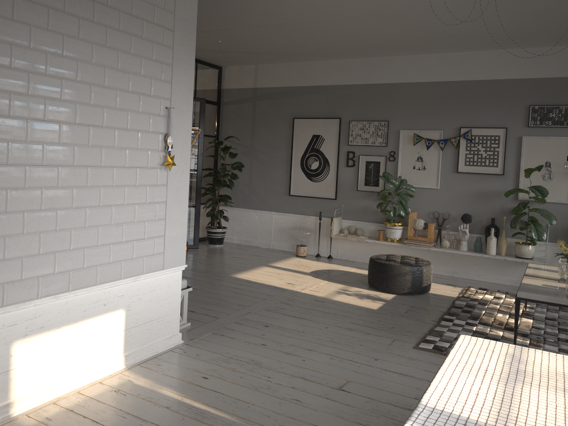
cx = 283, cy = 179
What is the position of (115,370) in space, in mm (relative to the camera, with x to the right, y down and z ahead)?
(-1083, 1224, 3148)

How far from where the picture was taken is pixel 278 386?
3076mm

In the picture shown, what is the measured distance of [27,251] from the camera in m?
2.57

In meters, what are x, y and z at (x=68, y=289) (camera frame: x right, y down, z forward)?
(-1.23, 0.63, 2.81)

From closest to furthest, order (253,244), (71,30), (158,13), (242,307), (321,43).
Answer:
(71,30), (158,13), (242,307), (321,43), (253,244)

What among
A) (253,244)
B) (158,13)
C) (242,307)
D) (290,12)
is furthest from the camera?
(253,244)

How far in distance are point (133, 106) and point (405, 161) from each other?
4620 millimetres

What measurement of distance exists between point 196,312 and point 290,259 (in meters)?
2.81

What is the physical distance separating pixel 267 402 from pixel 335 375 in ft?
1.99

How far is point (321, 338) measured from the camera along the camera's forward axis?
3969 mm

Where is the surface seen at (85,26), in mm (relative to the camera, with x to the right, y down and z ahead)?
(-1131, -867, 2790)

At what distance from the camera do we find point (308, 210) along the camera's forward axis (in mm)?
7682

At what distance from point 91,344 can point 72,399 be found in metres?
0.32

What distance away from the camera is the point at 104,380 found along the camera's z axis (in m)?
3.03

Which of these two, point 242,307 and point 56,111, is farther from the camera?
point 242,307

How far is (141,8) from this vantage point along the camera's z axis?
10.3 feet

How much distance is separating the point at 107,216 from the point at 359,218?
4802 mm

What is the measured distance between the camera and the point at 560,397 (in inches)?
54.2

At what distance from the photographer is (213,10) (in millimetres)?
5296

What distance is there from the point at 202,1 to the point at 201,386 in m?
3.69

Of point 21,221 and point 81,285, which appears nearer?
point 21,221

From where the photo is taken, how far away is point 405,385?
126 inches

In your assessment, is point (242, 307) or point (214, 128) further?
point (214, 128)
